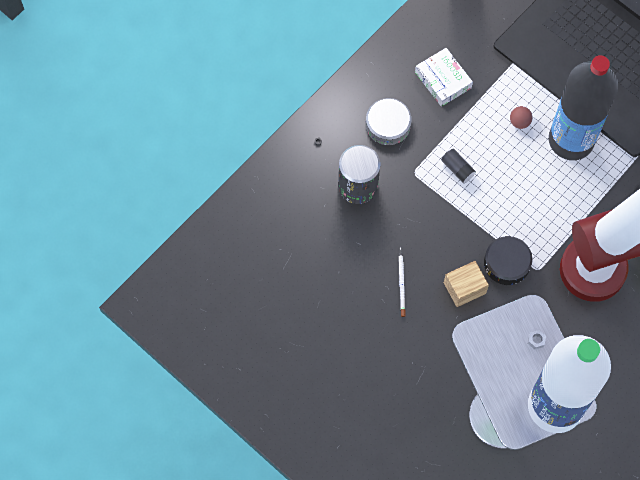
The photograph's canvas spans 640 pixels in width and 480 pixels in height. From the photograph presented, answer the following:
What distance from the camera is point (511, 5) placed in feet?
9.93

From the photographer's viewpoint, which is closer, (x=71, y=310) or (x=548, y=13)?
(x=548, y=13)

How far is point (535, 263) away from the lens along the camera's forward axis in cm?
283.7

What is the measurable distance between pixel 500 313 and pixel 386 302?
0.36 m

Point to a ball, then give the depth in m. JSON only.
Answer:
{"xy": [521, 117], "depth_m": 2.895}

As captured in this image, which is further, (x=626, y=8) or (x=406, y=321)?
(x=626, y=8)

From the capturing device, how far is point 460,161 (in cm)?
287.2

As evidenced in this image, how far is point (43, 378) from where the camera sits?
359.3cm

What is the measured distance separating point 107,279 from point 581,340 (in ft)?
5.64

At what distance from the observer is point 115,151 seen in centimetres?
379.6

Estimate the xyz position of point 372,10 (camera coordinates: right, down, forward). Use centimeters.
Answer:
(13.3, -58.1, 393.8)

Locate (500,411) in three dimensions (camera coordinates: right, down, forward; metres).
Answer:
(0.283, 0.269, 2.435)

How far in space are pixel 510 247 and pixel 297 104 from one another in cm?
116.2

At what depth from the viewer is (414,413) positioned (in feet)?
8.98

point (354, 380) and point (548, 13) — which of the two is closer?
point (354, 380)

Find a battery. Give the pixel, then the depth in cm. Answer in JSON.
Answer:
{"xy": [458, 165], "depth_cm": 286.9}

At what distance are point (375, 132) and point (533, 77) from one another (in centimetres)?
33.0

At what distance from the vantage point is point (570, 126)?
2787 mm

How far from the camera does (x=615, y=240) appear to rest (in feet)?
8.35
